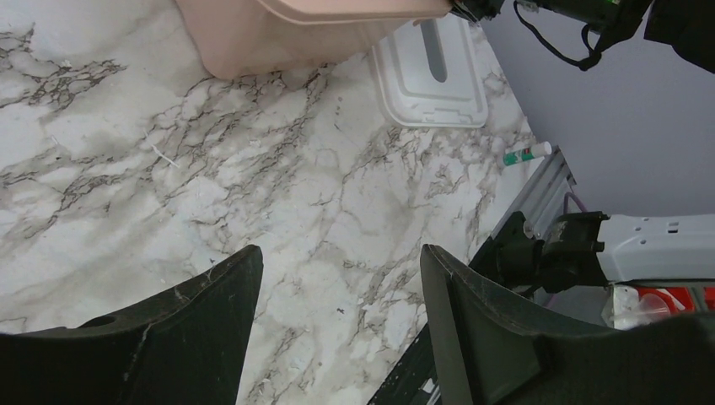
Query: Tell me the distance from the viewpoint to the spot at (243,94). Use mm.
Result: 344 mm
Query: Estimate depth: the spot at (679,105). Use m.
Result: 0.548 m
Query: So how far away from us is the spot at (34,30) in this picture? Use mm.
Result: 257 mm
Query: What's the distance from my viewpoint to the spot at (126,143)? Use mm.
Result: 279 mm
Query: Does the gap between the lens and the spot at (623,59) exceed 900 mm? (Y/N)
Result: N
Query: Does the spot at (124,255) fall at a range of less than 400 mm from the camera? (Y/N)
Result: Y
